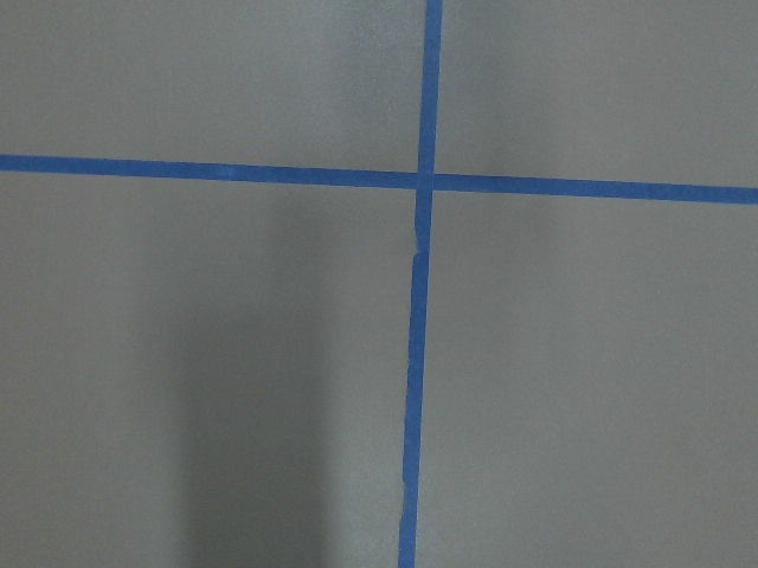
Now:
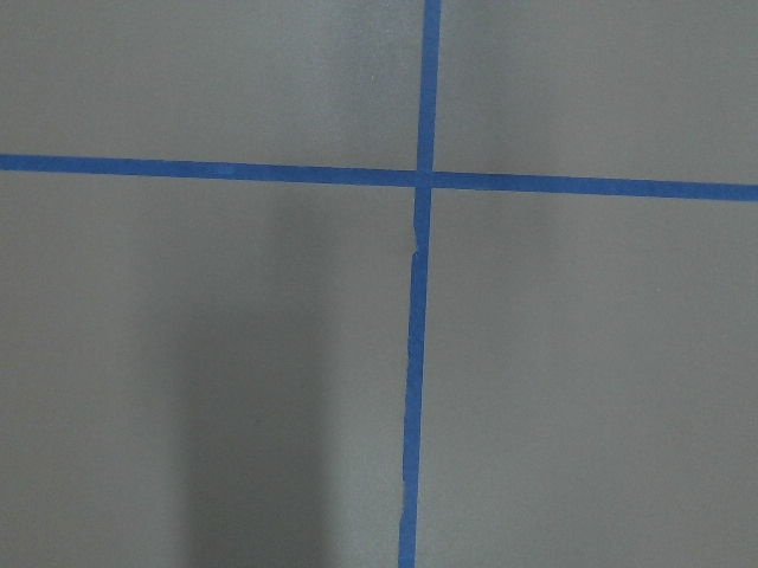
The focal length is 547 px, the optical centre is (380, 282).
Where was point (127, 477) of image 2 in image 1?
[127, 478]
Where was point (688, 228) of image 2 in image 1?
[688, 231]
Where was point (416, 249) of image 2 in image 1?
[417, 251]
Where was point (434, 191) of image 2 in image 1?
[434, 193]
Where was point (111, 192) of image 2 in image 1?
[112, 193]
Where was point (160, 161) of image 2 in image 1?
[161, 162]
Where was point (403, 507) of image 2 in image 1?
[403, 508]
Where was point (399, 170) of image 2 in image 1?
[400, 173]
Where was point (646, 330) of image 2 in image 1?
[645, 333]
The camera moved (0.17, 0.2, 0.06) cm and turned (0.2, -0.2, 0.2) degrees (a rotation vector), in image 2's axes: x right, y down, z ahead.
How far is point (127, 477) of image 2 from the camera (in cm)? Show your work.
Same point in image 1: (127, 478)
Lens distortion: small
Without the rotation = (127, 478) rotated by (-0.2, 0.2, -0.2) degrees = (130, 481)
Shift in y = 481 − 477 = 4 px, too small to triangulate
Depth ≈ 33.1 cm
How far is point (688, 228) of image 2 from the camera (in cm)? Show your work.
Same point in image 1: (688, 231)
Lens distortion: small
Without the rotation = (688, 231) rotated by (-0.2, 0.2, -0.2) degrees = (690, 232)
Shift in y = 232 − 228 = 4 px, too small to triangulate
Depth ≈ 33.3 cm
